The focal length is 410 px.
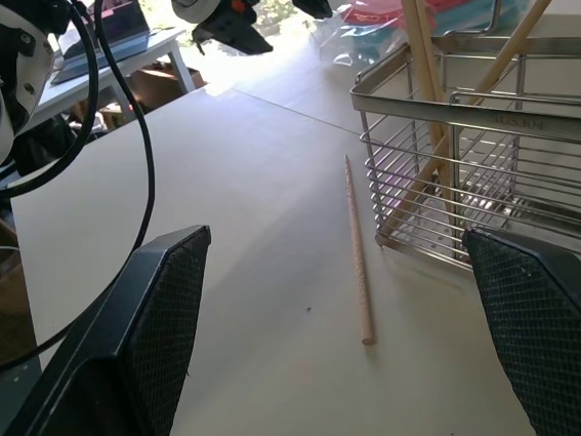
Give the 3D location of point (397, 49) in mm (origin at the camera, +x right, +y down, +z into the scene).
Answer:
(72, -113, 269)

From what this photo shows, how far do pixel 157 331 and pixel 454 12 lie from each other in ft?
2.132

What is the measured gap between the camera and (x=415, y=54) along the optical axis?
272 mm

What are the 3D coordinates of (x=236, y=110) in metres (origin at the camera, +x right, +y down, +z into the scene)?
(-0.088, -0.175, 0.648)

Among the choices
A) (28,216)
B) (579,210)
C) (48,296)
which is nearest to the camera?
(579,210)

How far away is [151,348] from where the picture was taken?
0.064 meters

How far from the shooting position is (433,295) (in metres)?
0.290

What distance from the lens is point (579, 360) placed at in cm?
6.3

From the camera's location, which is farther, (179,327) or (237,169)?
(237,169)

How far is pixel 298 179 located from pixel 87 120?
23.7 cm

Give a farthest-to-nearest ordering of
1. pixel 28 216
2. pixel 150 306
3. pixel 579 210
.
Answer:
1. pixel 28 216
2. pixel 579 210
3. pixel 150 306

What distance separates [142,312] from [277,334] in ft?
0.806

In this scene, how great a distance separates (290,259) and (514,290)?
0.278 meters

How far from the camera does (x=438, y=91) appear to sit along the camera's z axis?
0.288m

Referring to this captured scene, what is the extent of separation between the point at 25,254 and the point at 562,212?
0.550 metres

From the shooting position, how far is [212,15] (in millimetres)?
297

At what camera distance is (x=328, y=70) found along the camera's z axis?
0.666 meters

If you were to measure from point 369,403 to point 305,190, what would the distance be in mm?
233

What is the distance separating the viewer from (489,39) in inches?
9.44

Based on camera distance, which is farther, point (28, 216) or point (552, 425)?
point (28, 216)

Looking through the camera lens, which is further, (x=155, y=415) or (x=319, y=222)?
(x=319, y=222)

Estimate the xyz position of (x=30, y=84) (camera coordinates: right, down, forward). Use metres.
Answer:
(-0.161, -0.082, 0.239)

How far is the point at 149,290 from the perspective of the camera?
0.066 meters
